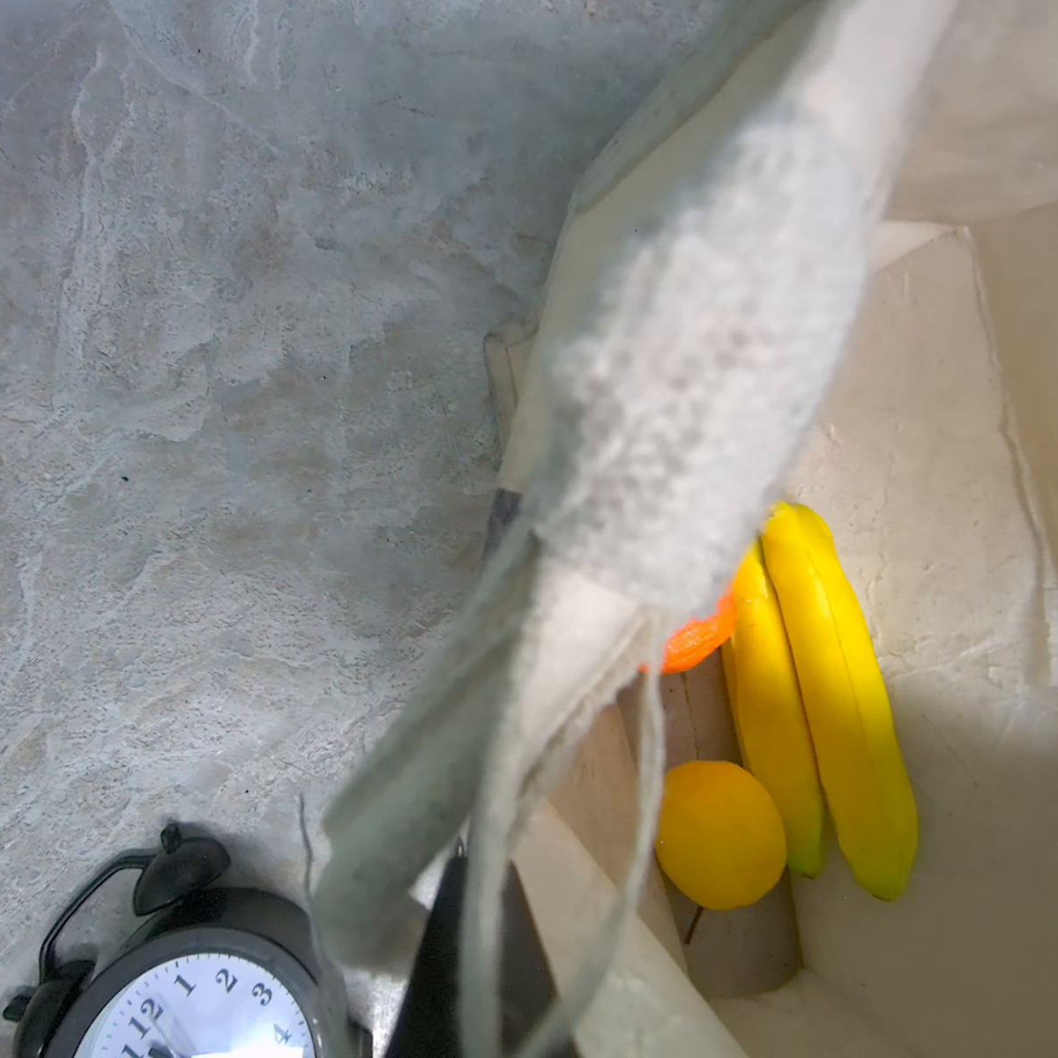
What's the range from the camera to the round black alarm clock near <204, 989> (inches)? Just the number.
8.8
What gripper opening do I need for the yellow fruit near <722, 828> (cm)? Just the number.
5.5
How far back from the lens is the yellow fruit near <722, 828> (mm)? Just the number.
261
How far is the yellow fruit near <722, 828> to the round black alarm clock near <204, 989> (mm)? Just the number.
218
